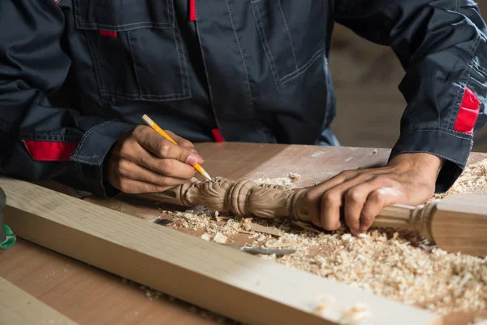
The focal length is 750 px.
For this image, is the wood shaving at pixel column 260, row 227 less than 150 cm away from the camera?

yes

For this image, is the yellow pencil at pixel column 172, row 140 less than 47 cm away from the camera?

no

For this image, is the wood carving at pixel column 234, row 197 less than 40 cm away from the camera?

no

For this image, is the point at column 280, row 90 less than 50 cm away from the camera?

no

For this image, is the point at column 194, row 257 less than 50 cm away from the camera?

no

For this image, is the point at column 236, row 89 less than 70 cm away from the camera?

no

